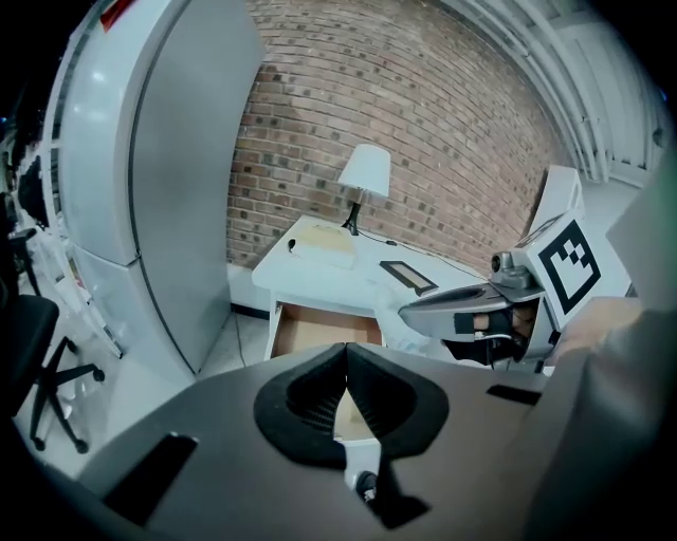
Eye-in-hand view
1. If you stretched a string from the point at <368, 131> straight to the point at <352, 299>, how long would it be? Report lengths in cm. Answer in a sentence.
The point at <352, 299> lies at a distance from the point at <368, 131> of about 77.0 cm.
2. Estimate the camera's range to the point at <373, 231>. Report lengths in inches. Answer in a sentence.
Relative to the camera, the point at <373, 231> sits at a depth of 33.5 in.
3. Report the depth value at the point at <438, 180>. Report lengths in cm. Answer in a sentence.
In camera coordinates, the point at <438, 180> has a depth of 73.2 cm.
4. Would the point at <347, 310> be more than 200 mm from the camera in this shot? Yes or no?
yes
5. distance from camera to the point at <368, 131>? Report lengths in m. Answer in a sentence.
The point at <368, 131> is at a depth of 0.601 m.
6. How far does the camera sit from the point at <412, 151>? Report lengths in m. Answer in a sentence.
Along the camera's viewing axis, the point at <412, 151> is 0.656 m out.
